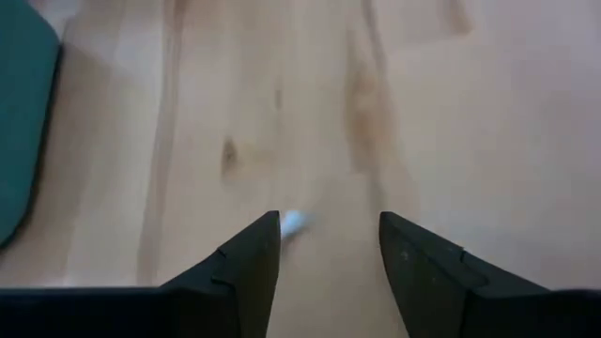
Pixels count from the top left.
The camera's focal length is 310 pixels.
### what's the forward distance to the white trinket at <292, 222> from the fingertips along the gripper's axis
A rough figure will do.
2cm

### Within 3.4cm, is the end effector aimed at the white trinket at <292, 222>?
yes

